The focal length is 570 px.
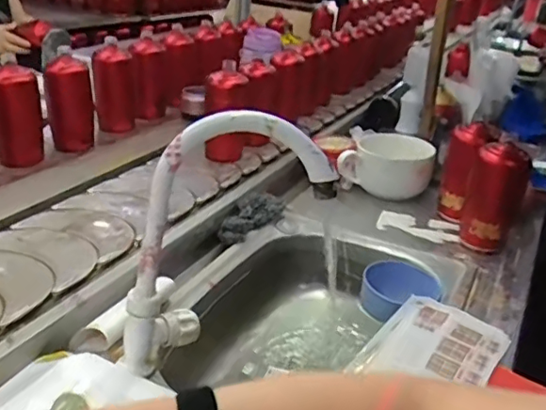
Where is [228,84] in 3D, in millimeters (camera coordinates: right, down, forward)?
(-85, -229, 1071)

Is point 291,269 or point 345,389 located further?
point 291,269

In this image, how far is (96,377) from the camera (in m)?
0.60

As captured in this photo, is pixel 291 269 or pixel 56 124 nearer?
pixel 291 269

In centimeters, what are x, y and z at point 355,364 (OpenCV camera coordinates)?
(9.4, 18.2, 64.7)

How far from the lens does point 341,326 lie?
77.3 cm

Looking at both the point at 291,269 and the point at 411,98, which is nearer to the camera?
the point at 291,269

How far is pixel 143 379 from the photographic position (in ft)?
1.96

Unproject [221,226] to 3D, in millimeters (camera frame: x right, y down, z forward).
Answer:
(-81, 33, 895)

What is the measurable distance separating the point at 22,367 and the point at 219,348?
0.863ft

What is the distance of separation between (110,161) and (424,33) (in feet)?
4.20

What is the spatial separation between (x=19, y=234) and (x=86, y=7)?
6.547 feet

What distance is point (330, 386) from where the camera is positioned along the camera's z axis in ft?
0.99

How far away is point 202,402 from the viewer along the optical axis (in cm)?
31.2

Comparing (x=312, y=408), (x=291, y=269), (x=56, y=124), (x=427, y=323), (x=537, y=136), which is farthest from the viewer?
(x=537, y=136)

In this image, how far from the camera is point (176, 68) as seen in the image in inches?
53.51

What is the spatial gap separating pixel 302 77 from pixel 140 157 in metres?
0.46

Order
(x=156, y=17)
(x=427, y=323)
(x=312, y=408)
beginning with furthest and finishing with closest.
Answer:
(x=156, y=17) > (x=427, y=323) > (x=312, y=408)

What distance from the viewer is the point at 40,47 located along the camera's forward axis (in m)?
1.53

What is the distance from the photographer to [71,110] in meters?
1.09

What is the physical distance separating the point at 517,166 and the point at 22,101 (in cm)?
82.8

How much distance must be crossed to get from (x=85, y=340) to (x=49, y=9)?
237.3 cm

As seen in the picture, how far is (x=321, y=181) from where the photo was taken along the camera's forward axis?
1.822ft
